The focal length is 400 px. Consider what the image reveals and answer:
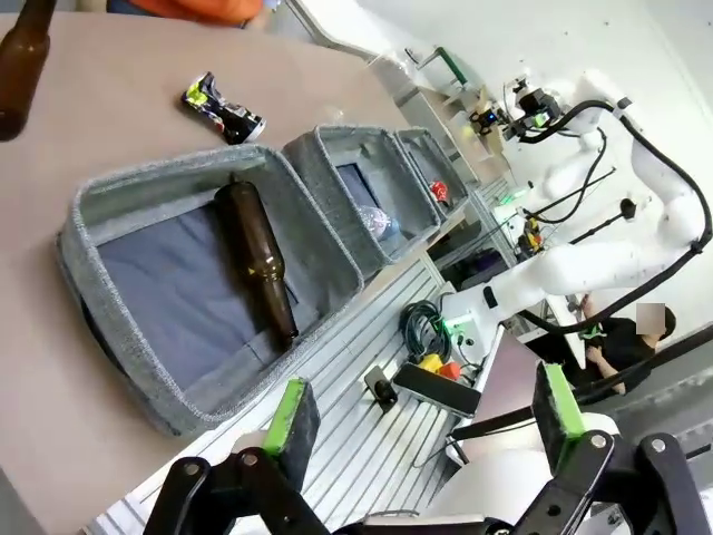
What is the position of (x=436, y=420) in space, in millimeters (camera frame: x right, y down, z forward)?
(181, 333, 862)

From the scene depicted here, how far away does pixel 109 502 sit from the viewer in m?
0.254

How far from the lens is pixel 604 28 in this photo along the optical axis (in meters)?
2.750

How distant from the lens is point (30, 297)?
27.5 cm

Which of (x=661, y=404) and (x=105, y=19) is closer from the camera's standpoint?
(x=105, y=19)

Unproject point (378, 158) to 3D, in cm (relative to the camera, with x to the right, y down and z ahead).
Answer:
(4.6, -23.8, 81.6)

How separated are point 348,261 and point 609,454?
43.4 cm

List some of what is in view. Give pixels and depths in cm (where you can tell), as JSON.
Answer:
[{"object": "plain white table", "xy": [344, 38], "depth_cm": 118.0}, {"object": "red button", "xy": [450, 369]}, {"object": "slotted aluminium plate", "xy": [335, 378], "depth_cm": 70.9}]

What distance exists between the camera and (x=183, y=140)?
0.487 m

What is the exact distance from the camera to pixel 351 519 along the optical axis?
0.577m

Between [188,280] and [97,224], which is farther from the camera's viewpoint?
[188,280]

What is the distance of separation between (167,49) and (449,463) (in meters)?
0.982

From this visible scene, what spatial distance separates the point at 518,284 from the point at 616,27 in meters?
3.484

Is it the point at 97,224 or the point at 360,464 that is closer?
the point at 97,224

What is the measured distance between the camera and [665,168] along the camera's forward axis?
0.713 meters

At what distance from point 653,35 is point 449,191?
11.443ft

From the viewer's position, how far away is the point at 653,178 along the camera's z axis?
0.755 meters

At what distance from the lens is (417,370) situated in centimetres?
73.8
